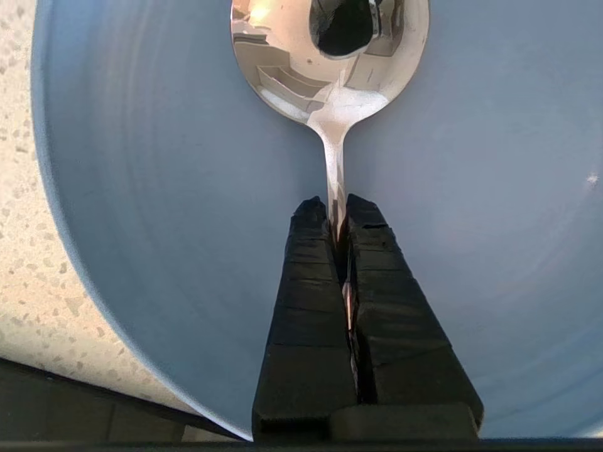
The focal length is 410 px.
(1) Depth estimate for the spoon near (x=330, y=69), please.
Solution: 11.4 centimeters
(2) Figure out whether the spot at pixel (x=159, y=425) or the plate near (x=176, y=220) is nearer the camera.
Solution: The plate near (x=176, y=220)
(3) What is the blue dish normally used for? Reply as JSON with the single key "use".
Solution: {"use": "holding or serving food"}
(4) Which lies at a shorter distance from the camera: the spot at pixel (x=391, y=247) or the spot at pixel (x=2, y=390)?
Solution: The spot at pixel (x=391, y=247)
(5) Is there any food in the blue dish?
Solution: No, there's no food.
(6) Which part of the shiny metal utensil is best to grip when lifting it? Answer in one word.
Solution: Handle
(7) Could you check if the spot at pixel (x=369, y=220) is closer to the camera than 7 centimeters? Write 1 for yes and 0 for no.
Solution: 0
